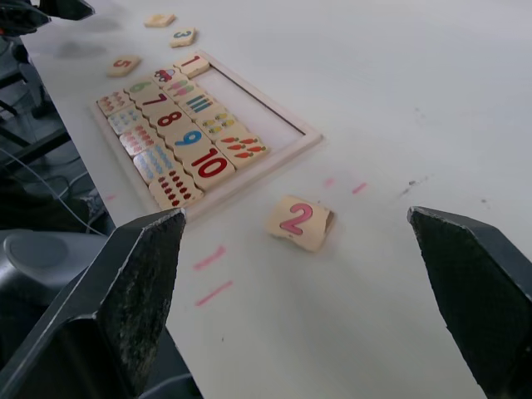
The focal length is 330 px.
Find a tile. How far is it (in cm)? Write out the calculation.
Location: (300, 220)
Edge pixels: (274, 210), (326, 233)
Size in the image = sqrt((326 - 274)^2 + (233 - 210)^2) = 57 px
Actual size ≈ 3.5 cm
Distance = focal length * actual size / size in the image = 330 * 3.5 / 57 = 20.3 cm
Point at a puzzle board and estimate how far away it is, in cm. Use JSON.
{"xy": [281, 132], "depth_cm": 24.3}
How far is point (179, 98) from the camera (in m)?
0.290
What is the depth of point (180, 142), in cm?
24.9
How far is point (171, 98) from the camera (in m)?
0.292
